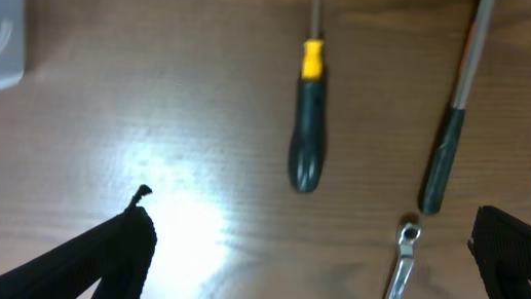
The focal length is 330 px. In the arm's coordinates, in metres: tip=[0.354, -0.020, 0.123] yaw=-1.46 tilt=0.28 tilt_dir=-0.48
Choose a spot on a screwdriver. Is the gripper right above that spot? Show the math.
Screwdriver: pixel (307, 140)
Going straight down, the gripper lands at: (279, 125)
Gap right in the image ≈ 0.017 m
Gap up in the image ≈ -0.005 m
Image right, in the arm's axes = (cos(yaw), sin(yaw)) = (cos(-1.46), sin(-1.46)) = (0.111, -0.994)
Image up, in the arm's axes = (-sin(yaw), cos(yaw)) = (0.994, 0.111)
Move = gap right × image right + gap up × image up = 0.017 × (0.111, -0.994) + (-0.005) × (0.994, 0.111) = (-0.003, -0.017) m
New position = tip + move = (0.354, -0.020) + (-0.003, -0.017) = (0.351, -0.037) m
Distance to move = √((-0.003)² + (-0.017)²) = 0.017 m
Lined up (within 0.02 m)? 0.017 < 0.02, so yes
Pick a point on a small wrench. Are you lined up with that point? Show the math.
Small wrench: pixel (410, 231)
Going straight down, the gripper lands at: (279, 125)
Gap right in the image ≈ 0.099 m
Gap up in the image ≈ -0.086 m
Image right, in the arm's axes = (cos(yaw), sin(yaw)) = (cos(-1.46), sin(-1.46)) = (0.111, -0.994)
Image up, in the arm's axes = (-sin(yaw), cos(yaw)) = (0.994, 0.111)
Move = gap right × image right + gap up × image up = 0.099 × (0.111, -0.994) + (-0.086) × (0.994, 0.111) = (-0.074, -0.108) m
New position = tip + move = (0.354, -0.020) + (-0.074, -0.108) = (0.280, -0.128) m
Distance to move = √((-0.074)² + (-0.108)²) = 0.131 m
Lined up (within 0.02 m)? 0.131 ≥ 0.02, so no
